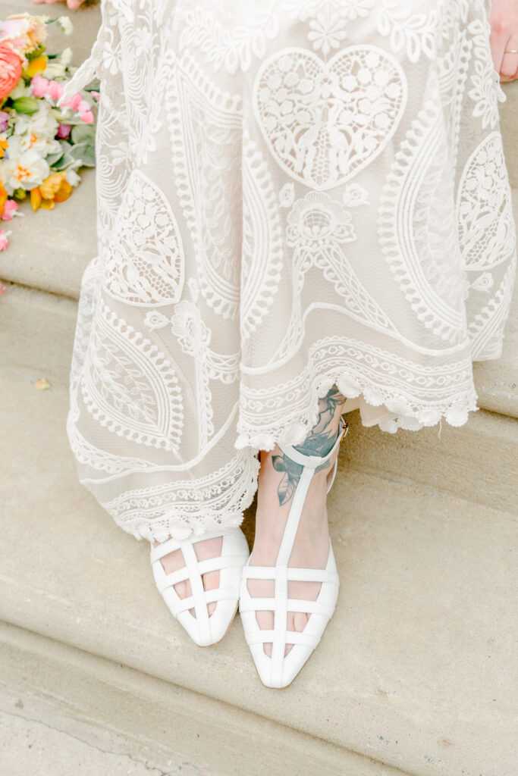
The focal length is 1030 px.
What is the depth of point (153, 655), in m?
0.887
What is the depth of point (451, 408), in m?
0.758
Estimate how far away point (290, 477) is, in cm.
88.4
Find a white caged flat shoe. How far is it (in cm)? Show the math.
Location: (281, 578)
Endpoints: (271, 685), (342, 417)
Size in the image = sqrt((342 - 271)**2 + (685 - 417)**2) = 277 px
Real size ~ 23.5 cm
Distance from the camera = focal length * real size / size in the image = 1030 * 23.5 / 277 = 87.4 cm
